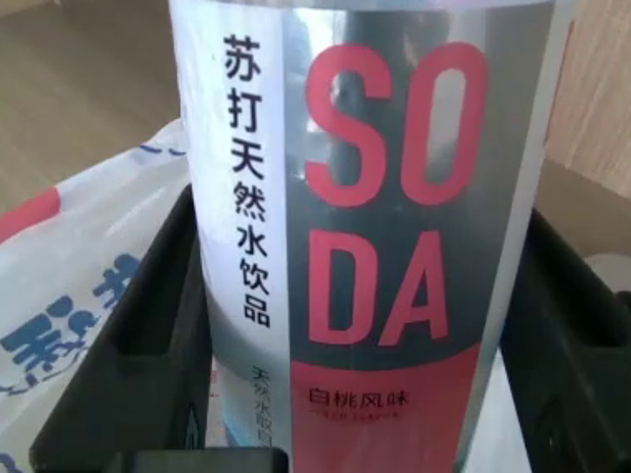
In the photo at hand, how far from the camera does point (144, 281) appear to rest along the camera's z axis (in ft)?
0.289

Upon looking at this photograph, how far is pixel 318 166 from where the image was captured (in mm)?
65

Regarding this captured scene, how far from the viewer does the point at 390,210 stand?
2.65 inches

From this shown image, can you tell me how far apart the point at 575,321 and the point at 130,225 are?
139mm

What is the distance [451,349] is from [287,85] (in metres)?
0.048

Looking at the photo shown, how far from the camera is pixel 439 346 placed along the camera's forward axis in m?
0.083

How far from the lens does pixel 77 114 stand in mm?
429

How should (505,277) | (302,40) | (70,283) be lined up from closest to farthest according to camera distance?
(302,40), (505,277), (70,283)

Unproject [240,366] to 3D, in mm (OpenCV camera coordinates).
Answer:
(-12, 21, 89)

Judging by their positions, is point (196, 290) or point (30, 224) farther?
point (30, 224)

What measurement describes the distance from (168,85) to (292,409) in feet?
1.409

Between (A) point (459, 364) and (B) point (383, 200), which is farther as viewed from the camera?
(A) point (459, 364)

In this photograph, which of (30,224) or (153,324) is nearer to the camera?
(153,324)

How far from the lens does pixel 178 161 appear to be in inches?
7.76

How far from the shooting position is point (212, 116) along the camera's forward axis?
0.068 meters

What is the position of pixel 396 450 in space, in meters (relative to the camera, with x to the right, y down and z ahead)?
(0.014, 0.036, 0.093)

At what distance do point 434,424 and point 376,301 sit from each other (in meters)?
0.032

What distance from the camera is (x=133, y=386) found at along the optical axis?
0.073 metres

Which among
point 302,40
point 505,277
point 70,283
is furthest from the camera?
point 70,283

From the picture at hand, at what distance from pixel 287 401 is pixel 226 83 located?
0.166 ft

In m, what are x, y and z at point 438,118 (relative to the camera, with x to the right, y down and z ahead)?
(0.014, -0.014, 0.062)

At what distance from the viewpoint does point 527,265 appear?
0.318 feet

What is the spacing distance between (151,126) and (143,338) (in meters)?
0.369
